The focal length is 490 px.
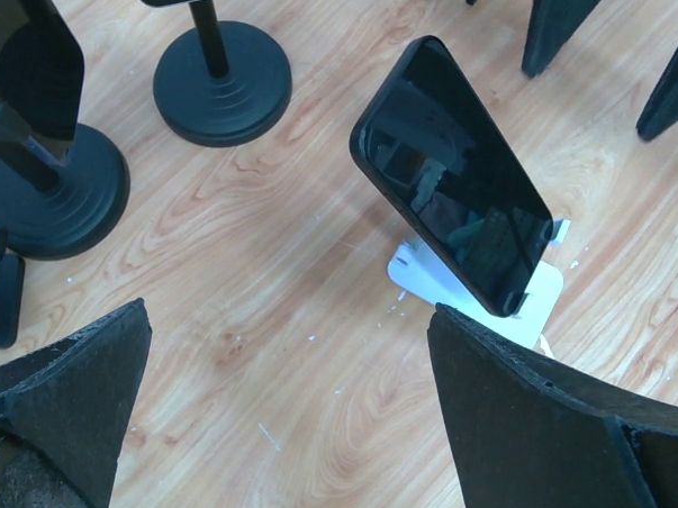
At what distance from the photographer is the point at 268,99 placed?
37.6 cm

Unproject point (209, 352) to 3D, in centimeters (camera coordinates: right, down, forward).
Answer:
(-9.0, 6.9, 33.2)

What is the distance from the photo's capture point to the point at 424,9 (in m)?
0.425

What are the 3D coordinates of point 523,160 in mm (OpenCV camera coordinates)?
(140, -72, 385)

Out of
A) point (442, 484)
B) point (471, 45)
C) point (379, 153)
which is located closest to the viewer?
point (379, 153)

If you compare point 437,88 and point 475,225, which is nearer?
point 437,88

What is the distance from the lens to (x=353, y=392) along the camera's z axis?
0.329 metres

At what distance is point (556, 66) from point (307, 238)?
0.250 meters

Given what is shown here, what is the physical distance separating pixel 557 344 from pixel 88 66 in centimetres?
42.8

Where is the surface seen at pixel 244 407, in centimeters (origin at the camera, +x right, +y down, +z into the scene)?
(-6.4, 10.3, 32.3)

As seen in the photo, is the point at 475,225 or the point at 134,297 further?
the point at 134,297

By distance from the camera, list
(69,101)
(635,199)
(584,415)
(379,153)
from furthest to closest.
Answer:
(635,199) > (69,101) > (379,153) > (584,415)

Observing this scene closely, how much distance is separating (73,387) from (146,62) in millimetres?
377

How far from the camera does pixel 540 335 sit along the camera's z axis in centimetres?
34.2

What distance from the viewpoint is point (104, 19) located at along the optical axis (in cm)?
41.0

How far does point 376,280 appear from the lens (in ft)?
1.155

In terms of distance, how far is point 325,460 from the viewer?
316mm

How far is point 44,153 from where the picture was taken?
0.746 ft

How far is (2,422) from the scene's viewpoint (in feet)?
0.223

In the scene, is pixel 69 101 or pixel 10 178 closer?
pixel 69 101

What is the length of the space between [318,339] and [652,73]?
34.4 centimetres

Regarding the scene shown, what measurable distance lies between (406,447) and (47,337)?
260 mm

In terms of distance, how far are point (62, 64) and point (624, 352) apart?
0.389 m
